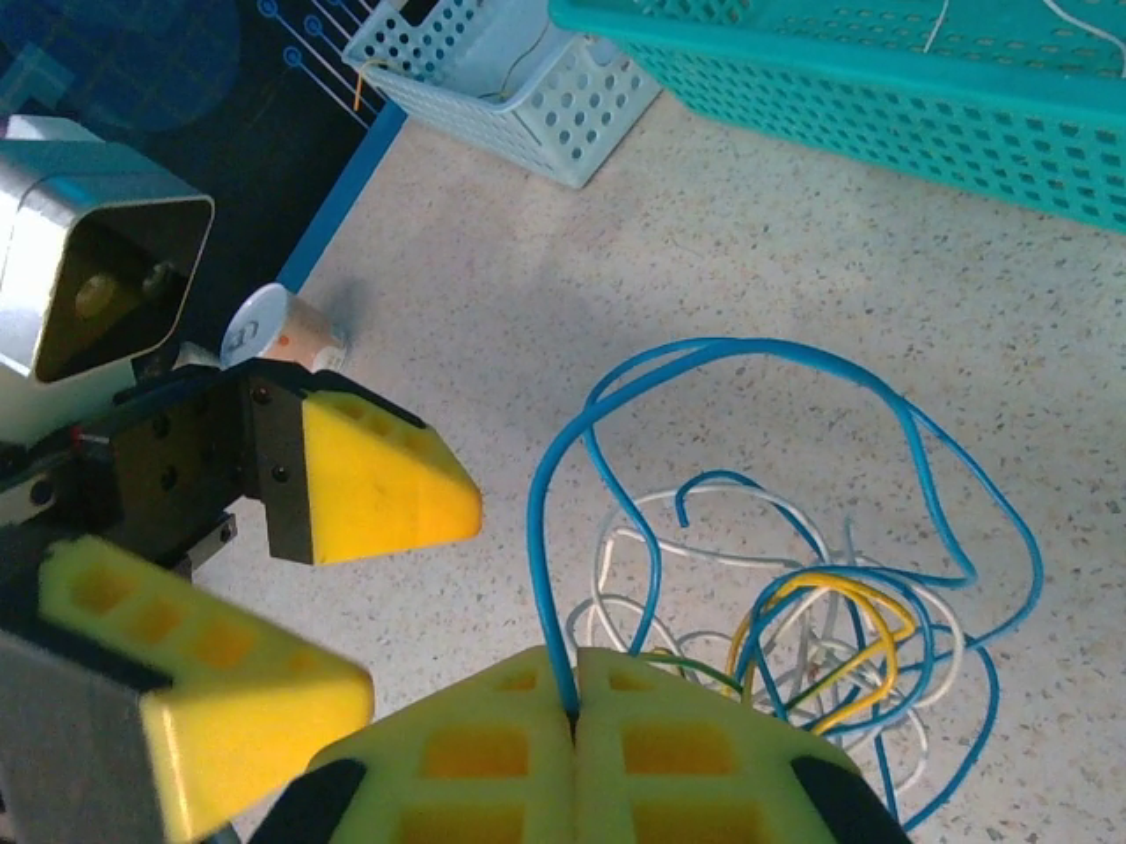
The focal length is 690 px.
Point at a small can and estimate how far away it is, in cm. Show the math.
Position in the image: (275, 326)
Edge pixels: (228, 324), (337, 328)
Size in the image = sqrt((337 - 228)^2 + (328 - 324)^2) = 109 px
Actual size: about 8.5 cm
Depth = focal length * actual size / size in the image = 690 * 8.5 / 109 = 53.8 cm
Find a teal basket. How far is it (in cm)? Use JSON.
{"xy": [1010, 109], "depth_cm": 19.7}
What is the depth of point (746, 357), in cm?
33.4
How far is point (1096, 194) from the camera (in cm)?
23.9
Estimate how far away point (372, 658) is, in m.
0.39
